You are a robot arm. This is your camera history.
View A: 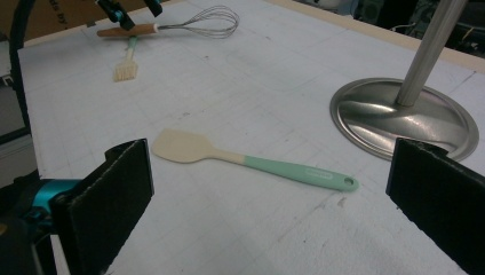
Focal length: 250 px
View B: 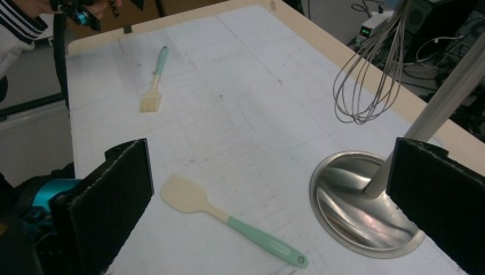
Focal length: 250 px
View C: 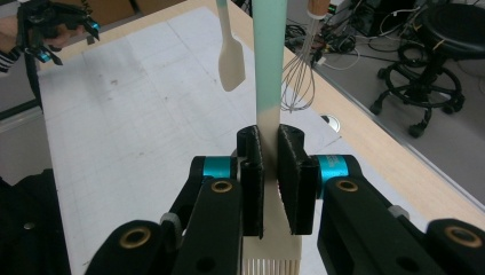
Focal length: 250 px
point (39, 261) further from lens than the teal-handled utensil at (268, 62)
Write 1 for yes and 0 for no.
1
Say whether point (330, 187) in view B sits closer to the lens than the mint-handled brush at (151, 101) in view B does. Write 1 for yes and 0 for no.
1
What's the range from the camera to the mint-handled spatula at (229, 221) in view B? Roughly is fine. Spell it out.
Twelve inches
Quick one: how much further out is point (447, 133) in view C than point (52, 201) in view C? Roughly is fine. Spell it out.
Twenty-three inches
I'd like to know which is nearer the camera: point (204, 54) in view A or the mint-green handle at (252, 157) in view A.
The mint-green handle at (252, 157) in view A
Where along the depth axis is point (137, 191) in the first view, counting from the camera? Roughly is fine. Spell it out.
Three inches
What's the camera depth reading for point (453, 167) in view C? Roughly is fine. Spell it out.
Forty-three inches
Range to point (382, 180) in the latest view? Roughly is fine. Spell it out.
Seventeen inches
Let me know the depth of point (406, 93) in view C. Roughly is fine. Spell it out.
Forty-eight inches
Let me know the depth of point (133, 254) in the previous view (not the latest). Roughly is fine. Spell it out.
Twelve inches
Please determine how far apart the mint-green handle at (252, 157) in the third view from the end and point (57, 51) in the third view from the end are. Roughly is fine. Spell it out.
Eighteen inches
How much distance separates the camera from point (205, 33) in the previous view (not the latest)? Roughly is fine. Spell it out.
Twenty-four inches
